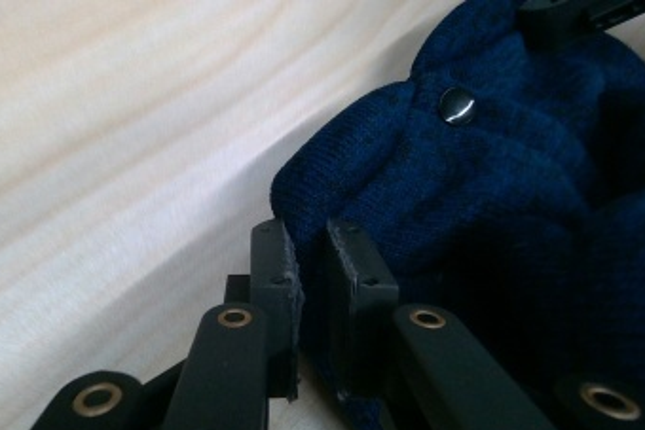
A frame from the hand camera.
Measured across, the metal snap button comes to 1 centimetre.
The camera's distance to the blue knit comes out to 11 centimetres.
